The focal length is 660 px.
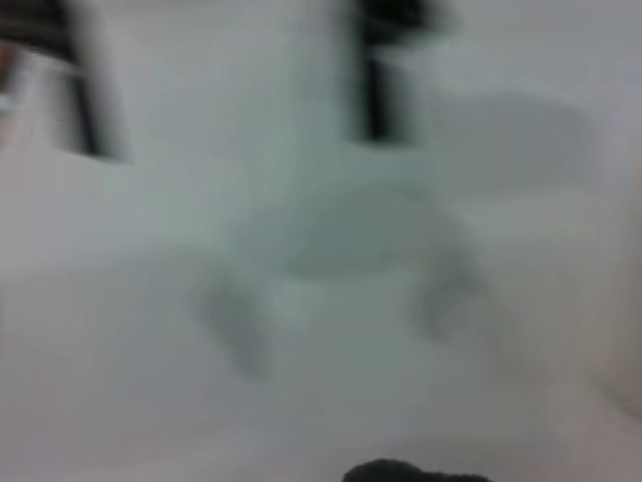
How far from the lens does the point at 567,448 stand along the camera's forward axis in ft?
0.747

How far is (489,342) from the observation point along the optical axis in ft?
0.818

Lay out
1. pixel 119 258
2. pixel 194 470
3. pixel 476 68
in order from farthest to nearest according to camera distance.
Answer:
pixel 476 68
pixel 119 258
pixel 194 470

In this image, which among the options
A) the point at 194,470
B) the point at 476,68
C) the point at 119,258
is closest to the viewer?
the point at 194,470

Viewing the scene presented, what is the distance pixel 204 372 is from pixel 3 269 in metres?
0.090

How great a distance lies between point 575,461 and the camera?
0.225 m

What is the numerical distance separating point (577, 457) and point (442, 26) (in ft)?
0.752

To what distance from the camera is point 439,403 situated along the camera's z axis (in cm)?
23.4

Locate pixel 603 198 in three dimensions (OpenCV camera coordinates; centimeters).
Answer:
(12.4, -1.9, 29.4)

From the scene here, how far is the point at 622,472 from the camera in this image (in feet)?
0.735

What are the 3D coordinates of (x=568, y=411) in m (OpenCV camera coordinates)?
(0.087, 0.060, 0.236)

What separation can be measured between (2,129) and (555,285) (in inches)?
9.70

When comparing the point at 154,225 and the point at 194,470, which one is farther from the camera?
the point at 154,225

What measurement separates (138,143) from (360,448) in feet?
0.542

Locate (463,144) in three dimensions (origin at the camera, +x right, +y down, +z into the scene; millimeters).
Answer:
(66, -44, 307)

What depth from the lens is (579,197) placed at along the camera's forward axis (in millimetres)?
293

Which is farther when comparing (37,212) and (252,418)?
(37,212)

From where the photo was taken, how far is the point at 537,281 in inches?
10.49

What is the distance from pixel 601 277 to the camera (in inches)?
10.61

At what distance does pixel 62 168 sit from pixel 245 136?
80 mm

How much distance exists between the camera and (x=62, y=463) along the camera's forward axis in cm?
21.5

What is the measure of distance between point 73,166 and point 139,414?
0.118 meters

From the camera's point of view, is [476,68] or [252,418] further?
[476,68]
